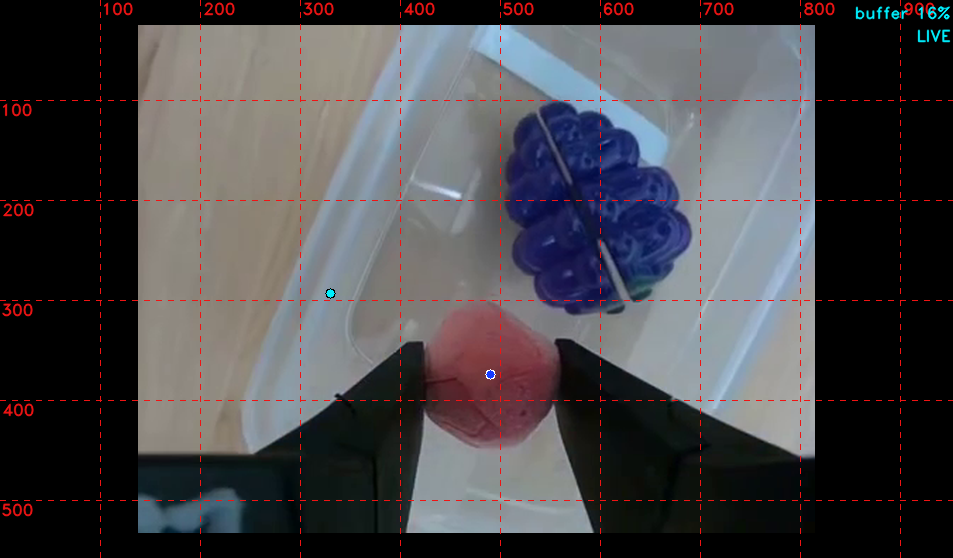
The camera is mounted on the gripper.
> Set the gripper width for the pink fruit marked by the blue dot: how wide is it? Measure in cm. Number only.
2.9
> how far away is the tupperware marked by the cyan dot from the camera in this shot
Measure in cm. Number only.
14.9
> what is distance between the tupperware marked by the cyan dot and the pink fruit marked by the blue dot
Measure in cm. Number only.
7.5
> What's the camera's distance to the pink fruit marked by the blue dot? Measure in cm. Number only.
9.3
